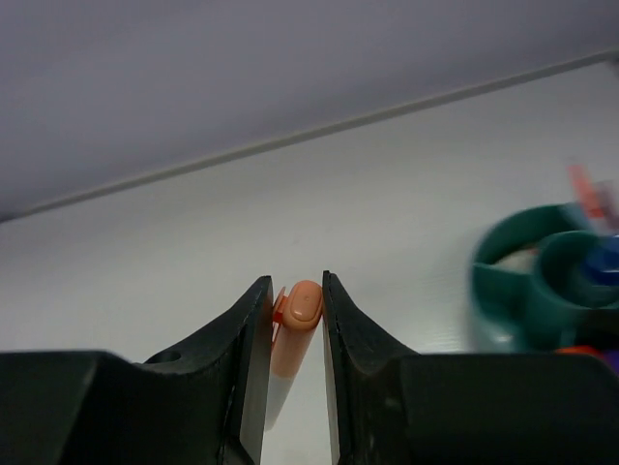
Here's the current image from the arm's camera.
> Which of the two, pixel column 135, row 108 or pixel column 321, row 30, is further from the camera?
pixel column 135, row 108
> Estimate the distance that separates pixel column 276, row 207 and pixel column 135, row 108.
28.6 cm
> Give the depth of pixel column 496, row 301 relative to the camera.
31.7 cm
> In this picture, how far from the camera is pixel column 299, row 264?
48.2 cm
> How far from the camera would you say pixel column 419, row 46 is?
53.9 cm
